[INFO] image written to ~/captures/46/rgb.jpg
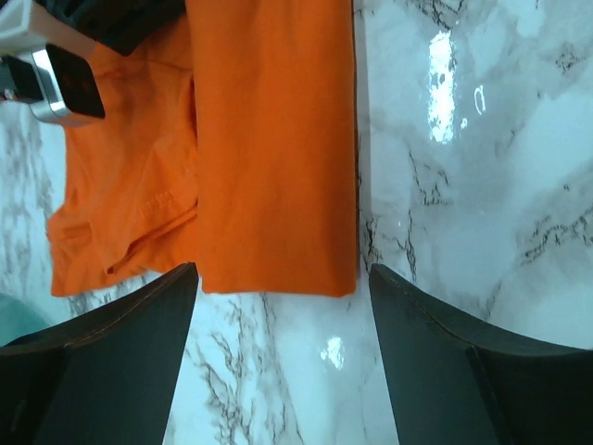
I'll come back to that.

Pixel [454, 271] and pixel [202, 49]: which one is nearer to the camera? pixel [454, 271]
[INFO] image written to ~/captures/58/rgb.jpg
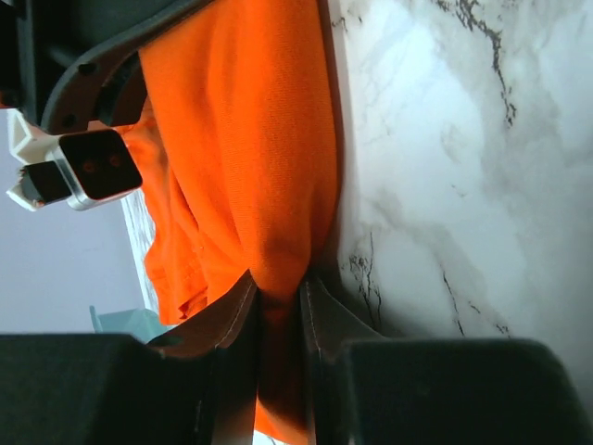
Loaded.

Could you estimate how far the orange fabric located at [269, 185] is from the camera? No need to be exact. ~114 mm
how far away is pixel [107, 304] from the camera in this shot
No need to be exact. ~653 mm
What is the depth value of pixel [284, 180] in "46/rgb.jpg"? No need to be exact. ~174 mm
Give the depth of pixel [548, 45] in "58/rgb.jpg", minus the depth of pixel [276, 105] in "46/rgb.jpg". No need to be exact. -112 mm
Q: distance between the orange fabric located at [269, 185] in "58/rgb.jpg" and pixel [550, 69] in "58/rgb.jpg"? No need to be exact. ~75 mm
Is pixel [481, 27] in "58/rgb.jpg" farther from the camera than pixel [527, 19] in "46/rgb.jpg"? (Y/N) N
